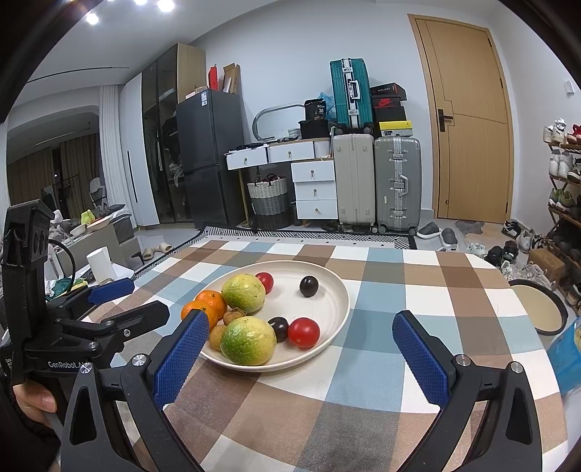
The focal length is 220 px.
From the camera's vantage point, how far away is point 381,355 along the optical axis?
7.53 inches

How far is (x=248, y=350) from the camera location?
0.17 metres

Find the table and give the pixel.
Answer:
[417, 308]

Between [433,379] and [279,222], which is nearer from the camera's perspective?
[433,379]

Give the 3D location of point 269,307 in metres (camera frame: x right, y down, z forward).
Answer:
(-0.040, 0.071, 0.278)

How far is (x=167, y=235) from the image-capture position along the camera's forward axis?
7.842ft

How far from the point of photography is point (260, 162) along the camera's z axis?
172.1 centimetres

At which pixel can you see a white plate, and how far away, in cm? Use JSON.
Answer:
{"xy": [334, 308], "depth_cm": 25.8}

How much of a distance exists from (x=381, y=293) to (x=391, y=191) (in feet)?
4.55

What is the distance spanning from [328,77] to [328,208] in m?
1.27

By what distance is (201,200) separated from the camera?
6.965 feet

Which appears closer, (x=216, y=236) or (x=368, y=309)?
(x=368, y=309)

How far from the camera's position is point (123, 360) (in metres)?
0.19

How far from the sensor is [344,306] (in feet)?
0.80

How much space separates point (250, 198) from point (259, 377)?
6.939 ft

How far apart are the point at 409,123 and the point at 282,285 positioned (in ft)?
5.38

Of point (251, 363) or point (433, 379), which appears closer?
point (433, 379)

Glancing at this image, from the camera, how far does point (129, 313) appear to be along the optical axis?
0.368 ft

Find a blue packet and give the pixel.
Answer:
(567,348)

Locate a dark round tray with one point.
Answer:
[537,308]

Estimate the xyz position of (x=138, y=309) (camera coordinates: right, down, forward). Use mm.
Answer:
(-111, 39, 119)
